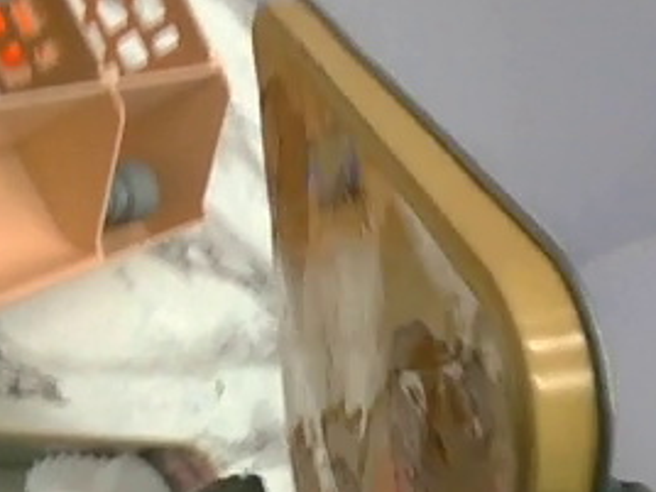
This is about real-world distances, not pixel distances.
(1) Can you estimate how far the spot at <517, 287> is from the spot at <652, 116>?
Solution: 74.6 centimetres.
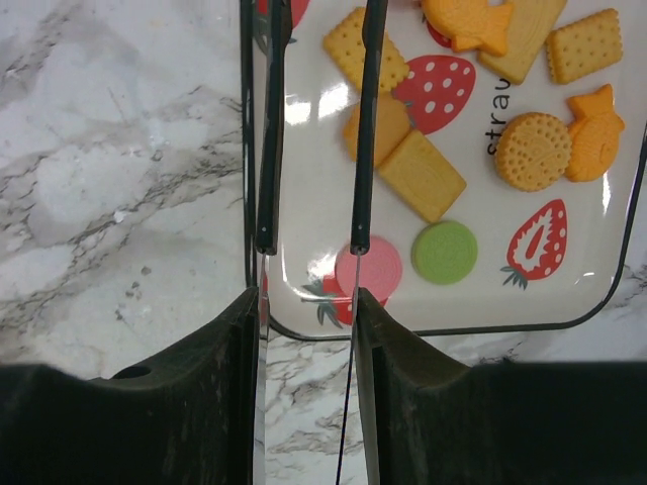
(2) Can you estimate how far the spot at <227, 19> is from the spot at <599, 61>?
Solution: 23.0 centimetres.
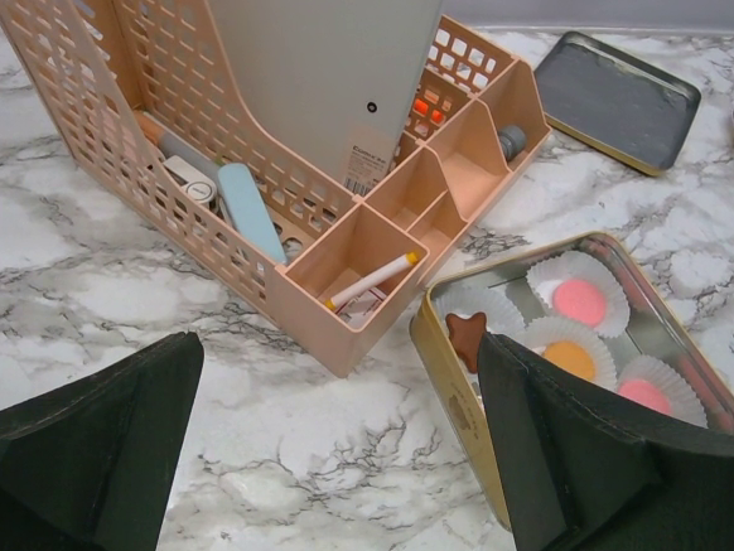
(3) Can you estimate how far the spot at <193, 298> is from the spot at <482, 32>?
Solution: 50.3 centimetres.
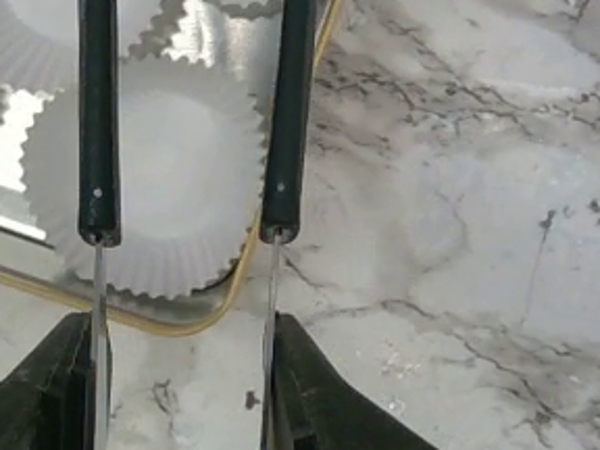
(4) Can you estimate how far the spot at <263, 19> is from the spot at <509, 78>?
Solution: 8.6 centimetres.
